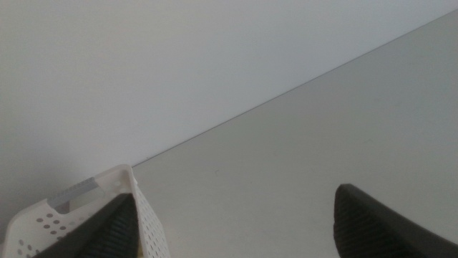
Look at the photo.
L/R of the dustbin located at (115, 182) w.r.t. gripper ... left
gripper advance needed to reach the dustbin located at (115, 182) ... 12.9 in
